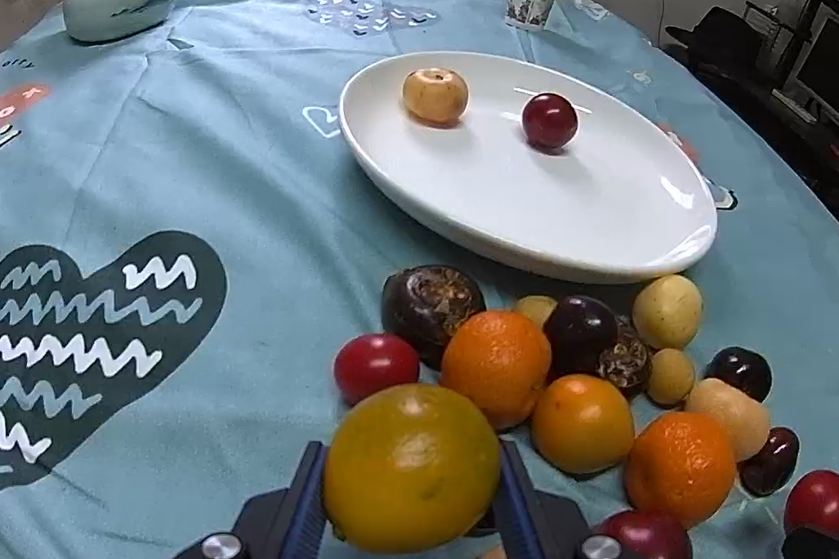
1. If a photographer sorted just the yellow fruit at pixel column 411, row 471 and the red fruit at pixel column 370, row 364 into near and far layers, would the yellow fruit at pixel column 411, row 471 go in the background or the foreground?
the foreground
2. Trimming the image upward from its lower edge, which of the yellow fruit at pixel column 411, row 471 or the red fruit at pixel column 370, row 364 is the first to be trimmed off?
the yellow fruit
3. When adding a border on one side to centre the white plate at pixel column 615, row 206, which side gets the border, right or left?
right
